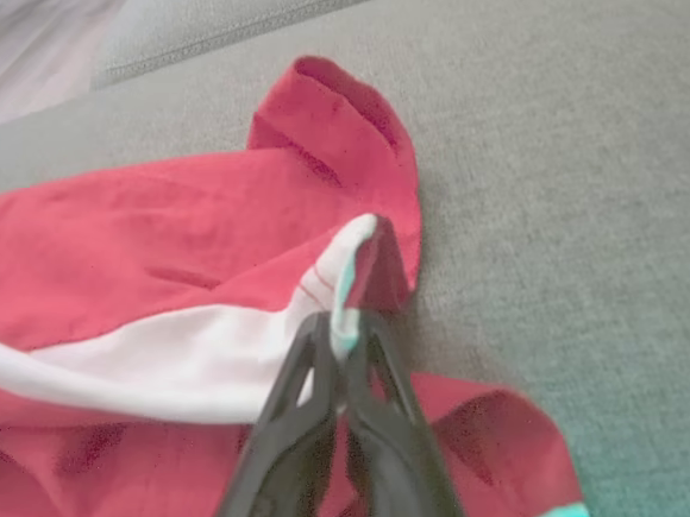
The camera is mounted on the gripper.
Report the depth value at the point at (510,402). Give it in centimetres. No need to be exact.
11 centimeters
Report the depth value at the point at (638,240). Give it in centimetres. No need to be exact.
15 centimeters
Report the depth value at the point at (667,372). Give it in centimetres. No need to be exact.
12 centimeters
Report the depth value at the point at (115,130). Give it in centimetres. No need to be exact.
28 centimeters
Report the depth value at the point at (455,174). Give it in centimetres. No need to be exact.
18 centimeters
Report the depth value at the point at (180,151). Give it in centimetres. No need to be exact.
24 centimeters
